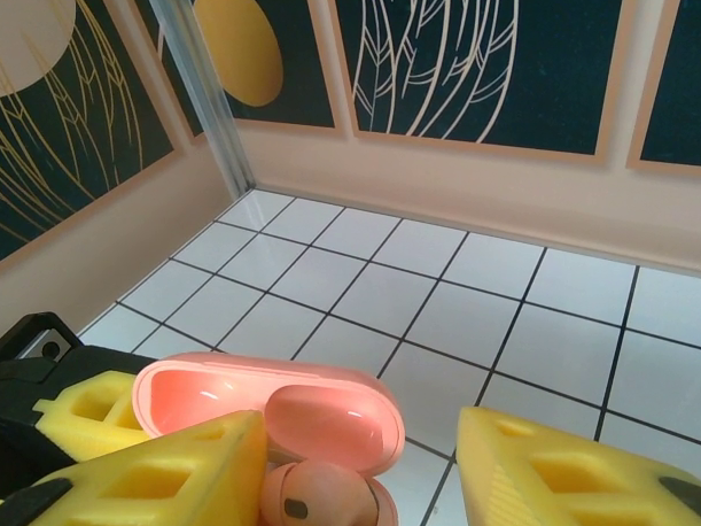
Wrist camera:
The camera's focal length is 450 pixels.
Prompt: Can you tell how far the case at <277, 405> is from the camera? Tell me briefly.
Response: In this image, the depth of the case at <277, 405> is roughly 0.096 m.

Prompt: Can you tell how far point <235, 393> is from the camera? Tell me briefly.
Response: In this image, the depth of point <235, 393> is roughly 0.098 m.

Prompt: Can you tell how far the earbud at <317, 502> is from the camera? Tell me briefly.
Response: In this image, the depth of the earbud at <317, 502> is roughly 0.083 m.

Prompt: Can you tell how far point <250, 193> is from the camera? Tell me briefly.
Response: In this image, the depth of point <250, 193> is roughly 0.806 m.

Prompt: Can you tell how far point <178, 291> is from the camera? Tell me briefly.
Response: In this image, the depth of point <178, 291> is roughly 0.634 m.

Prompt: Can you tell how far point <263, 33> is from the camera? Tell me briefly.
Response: In this image, the depth of point <263, 33> is roughly 0.634 m.

